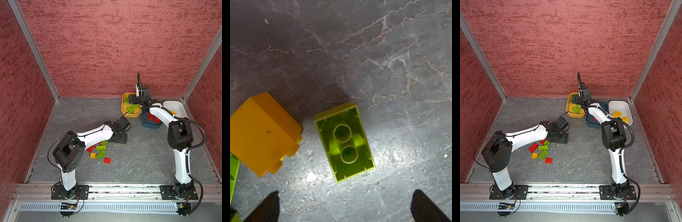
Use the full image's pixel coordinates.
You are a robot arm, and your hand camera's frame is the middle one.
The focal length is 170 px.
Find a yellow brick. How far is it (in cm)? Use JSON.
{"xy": [257, 134], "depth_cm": 10.5}
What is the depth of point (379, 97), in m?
0.144
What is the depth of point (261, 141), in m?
0.106
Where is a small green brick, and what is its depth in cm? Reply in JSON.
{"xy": [344, 142], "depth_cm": 12.3}
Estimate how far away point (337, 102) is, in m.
0.141
